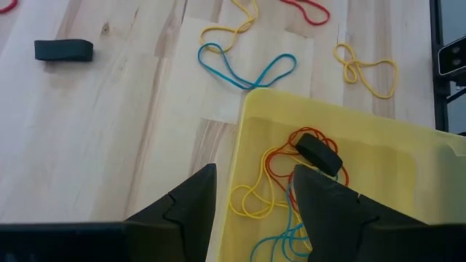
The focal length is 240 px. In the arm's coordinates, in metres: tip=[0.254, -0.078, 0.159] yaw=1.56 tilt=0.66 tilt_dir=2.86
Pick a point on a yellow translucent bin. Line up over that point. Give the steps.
Yellow translucent bin: at (403, 157)
Going straight down, the gripper lands at: (214, 190)
Error right in the image ≈ 0.245 m
Error up in the image ≈ 0.044 m
Image right, in the arm's axes = (cos(yaw), sin(yaw)) = (cos(1.56), sin(1.56)) = (0.011, 1.000)
Image up, in the arm's axes = (-sin(yaw), cos(yaw)) = (-1.000, 0.011)
Move = error right × image right + error up × image up = 0.245 × (0.011, 1.000) + 0.044 × (-1.000, 0.011) = (-0.041, 0.245) m
New position = tip + move = (0.254, -0.078) + (-0.041, 0.245) = (0.213, 0.167) m
Length of the move = √((-0.041)² + 0.245²) = 0.248 m
Lined up before moving (within 0.02 m)? 0.248 ≥ 0.02, so no
